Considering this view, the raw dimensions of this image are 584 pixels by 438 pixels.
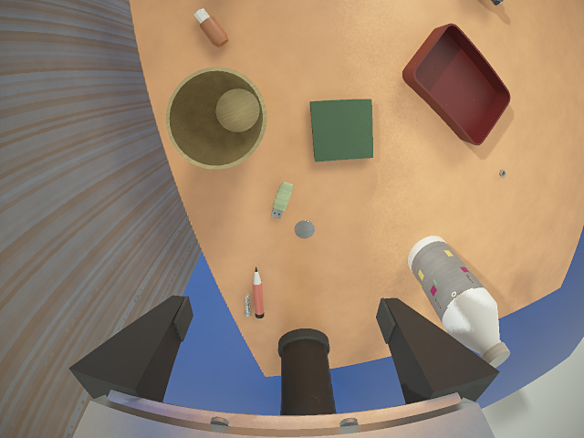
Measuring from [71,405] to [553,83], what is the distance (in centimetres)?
95.6

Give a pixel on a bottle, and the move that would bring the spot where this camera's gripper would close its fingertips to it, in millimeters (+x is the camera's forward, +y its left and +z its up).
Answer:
(458, 298), offset (128, -183, -46)

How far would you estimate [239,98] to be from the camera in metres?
0.258

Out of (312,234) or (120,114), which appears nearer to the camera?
(312,234)

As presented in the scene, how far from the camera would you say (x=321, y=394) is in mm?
307

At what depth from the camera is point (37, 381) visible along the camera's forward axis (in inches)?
8.90

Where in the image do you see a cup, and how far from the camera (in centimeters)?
(216, 118), 26.5 centimeters

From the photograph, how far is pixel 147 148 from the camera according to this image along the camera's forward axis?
742 mm

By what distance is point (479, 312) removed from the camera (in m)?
0.216

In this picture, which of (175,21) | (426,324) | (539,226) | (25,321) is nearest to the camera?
(426,324)

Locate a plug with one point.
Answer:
(281,199)

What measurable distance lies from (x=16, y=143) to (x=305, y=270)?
1.765ft

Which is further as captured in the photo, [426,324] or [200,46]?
[200,46]

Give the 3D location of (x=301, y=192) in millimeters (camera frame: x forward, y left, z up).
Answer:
(312, -11, 31)

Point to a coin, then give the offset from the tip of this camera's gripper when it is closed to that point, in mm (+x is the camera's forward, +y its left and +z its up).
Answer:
(304, 229), offset (218, -19, 27)

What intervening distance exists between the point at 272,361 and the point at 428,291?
0.324 meters

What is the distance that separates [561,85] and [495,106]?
18.9 centimetres

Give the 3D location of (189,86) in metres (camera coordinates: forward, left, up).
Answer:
(0.173, 0.077, 0.099)

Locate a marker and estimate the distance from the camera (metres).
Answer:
(257, 295), 0.364 metres

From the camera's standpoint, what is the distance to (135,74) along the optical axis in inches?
26.73

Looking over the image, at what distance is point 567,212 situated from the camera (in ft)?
1.097

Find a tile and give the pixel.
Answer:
(342, 129)

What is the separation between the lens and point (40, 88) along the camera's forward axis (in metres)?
0.313
